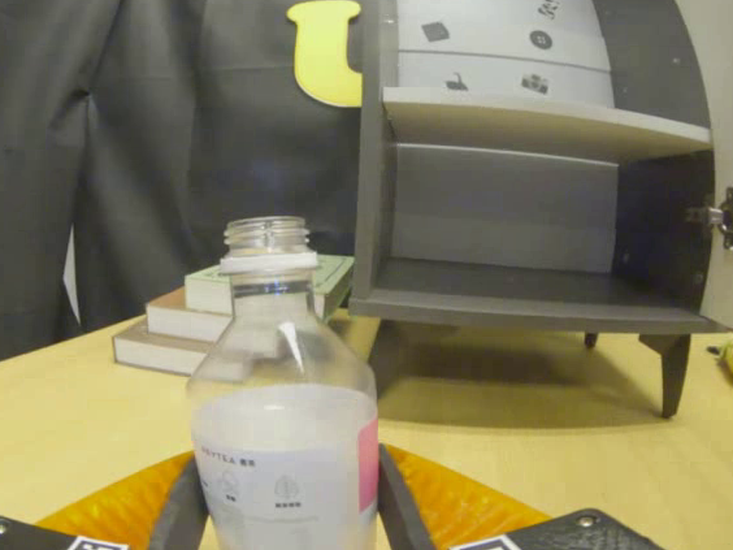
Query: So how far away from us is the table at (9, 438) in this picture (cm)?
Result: 25.4
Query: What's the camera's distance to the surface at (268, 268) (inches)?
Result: 4.7
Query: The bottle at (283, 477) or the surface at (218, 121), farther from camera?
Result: surface at (218, 121)
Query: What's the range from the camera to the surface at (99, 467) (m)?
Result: 0.266
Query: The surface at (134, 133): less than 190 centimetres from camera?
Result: Yes
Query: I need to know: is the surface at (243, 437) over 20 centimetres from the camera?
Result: No
